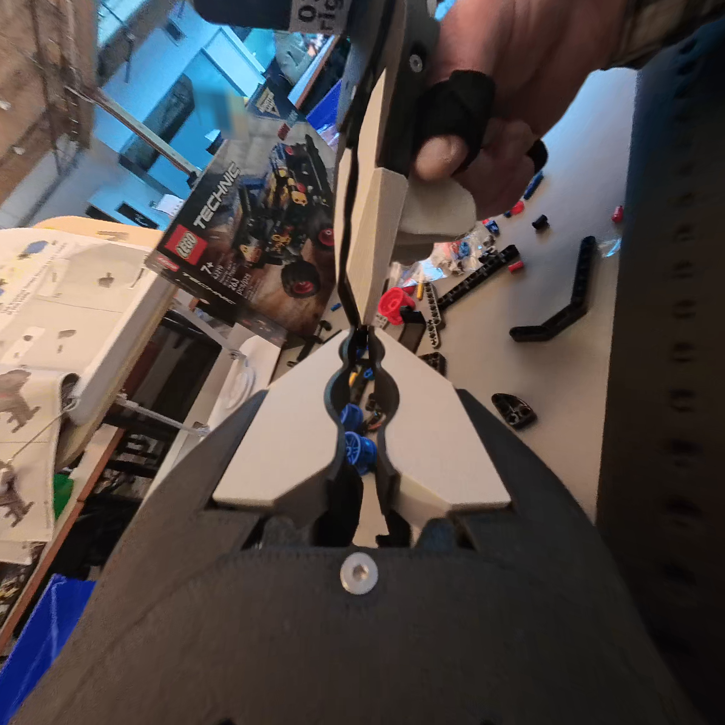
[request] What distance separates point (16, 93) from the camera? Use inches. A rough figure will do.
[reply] Its depth is about 163 in.
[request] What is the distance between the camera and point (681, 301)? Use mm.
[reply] 136 mm or so.
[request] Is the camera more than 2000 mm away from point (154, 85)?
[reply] yes
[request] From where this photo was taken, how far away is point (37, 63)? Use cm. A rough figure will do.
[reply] It's about 410 cm away.
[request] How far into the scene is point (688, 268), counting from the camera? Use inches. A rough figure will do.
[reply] Its depth is about 6 in.
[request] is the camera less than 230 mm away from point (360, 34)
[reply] yes
